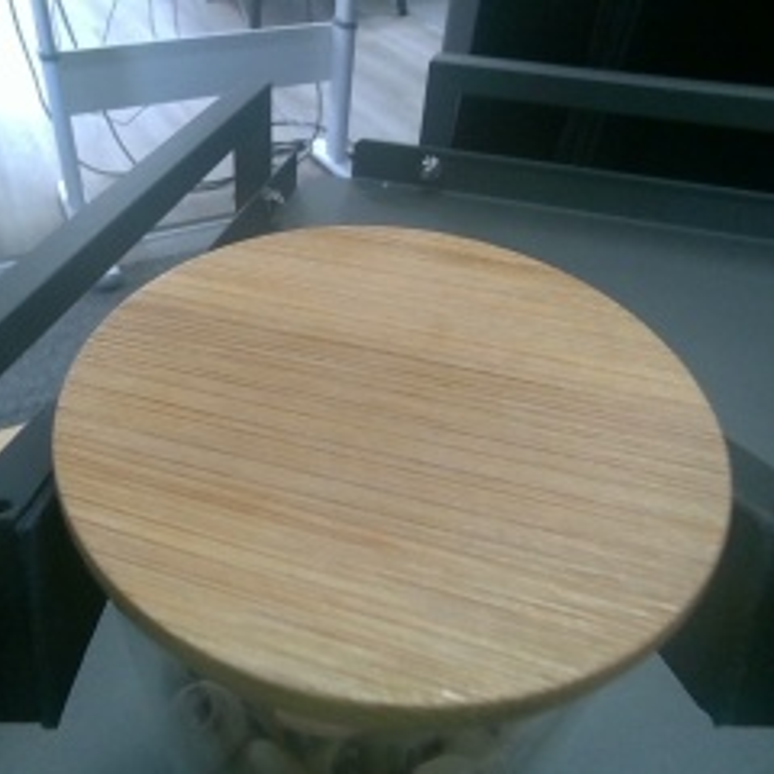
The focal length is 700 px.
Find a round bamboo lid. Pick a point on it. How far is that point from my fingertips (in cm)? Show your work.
Where the fingertips would meet: pixel (356, 433), depth ≈ 11.4 cm
Round bamboo lid: pixel (388, 469), depth ≈ 5.6 cm
Ahead = object depth - fingertip depth = 5.6 - 11.4 = -5.8 cm
Right of the fingertips ≈ -0.2 cm
Down from the fingertips ≈ -0.1 cm
Total distance = sqrt(ahead^2 + right^2 + down^2) = sqrt((-5.8)^2 + (-0.2)^2 + (-0.1)^2) = 5.8 cm
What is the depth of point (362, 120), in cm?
224.1
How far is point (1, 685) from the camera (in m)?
0.070
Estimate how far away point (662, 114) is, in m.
0.270
